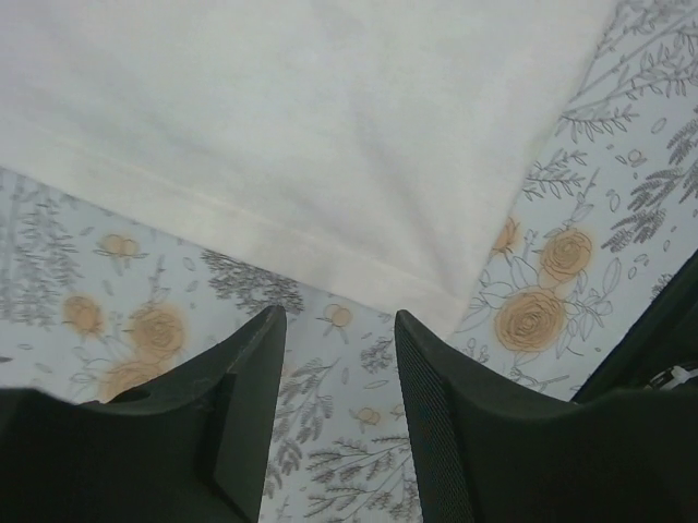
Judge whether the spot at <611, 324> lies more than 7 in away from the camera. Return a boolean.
True
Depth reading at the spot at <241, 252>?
8.5 in or so.
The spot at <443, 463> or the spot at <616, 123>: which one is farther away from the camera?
Farther: the spot at <616, 123>
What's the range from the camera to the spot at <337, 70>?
Roughly 7.4 in from the viewpoint.
